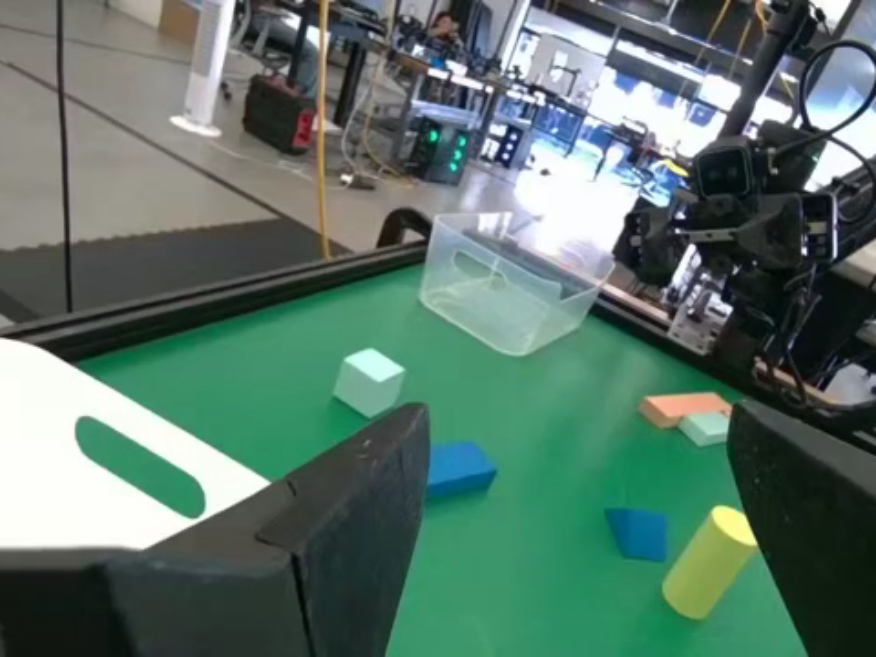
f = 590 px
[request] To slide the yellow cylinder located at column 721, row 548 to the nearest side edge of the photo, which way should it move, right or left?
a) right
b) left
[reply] a
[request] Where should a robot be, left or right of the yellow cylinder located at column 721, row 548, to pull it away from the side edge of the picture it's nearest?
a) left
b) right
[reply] a
